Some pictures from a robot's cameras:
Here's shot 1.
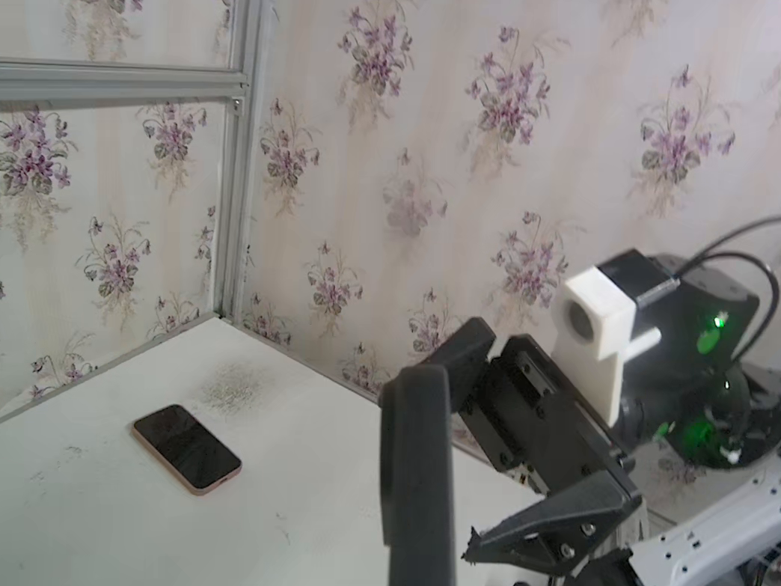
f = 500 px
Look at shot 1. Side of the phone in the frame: left.
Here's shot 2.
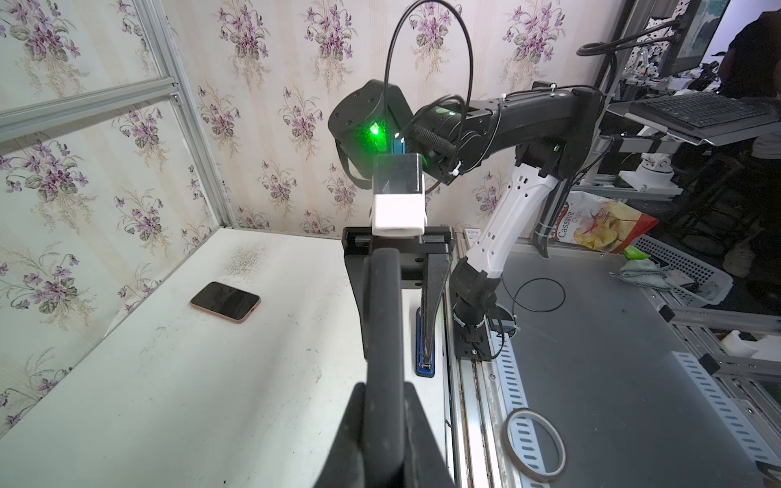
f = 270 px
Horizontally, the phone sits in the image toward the left.
